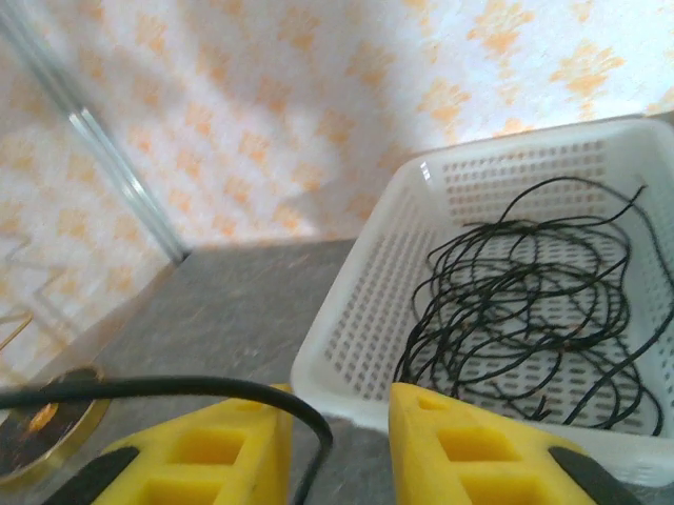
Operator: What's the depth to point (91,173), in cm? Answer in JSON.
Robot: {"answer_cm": 70.1}
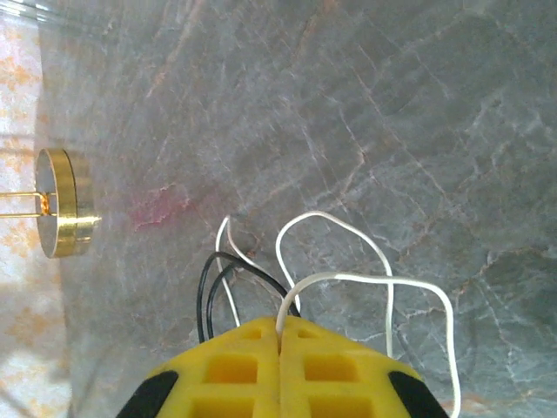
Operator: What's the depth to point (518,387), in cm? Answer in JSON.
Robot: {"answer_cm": 10.3}
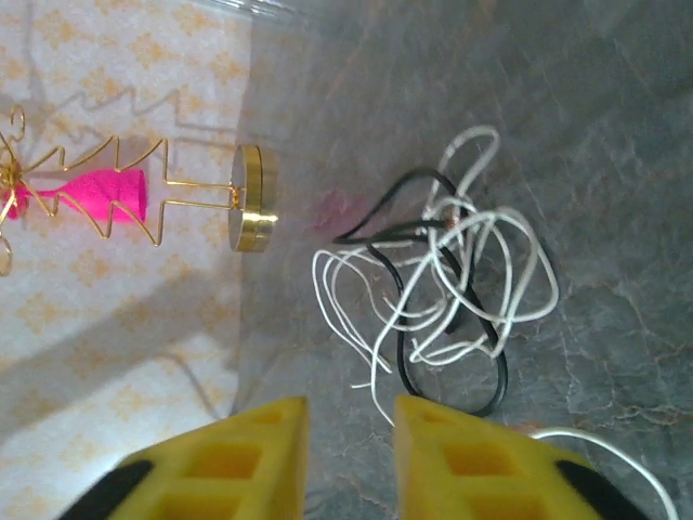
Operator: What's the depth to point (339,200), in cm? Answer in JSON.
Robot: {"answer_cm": 30.8}
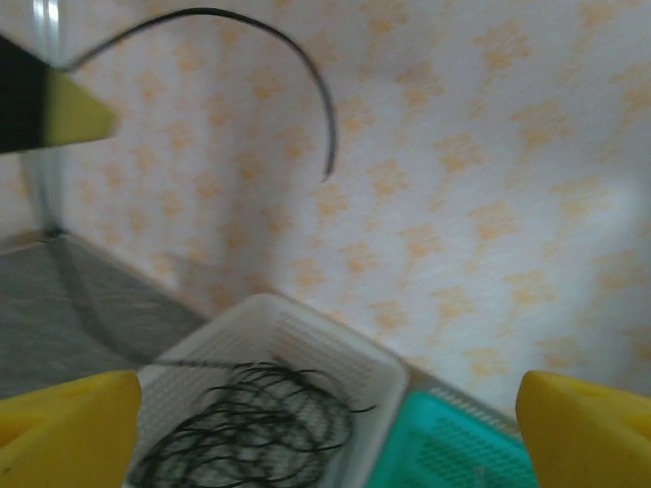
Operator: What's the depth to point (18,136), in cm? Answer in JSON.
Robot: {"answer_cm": 17.2}
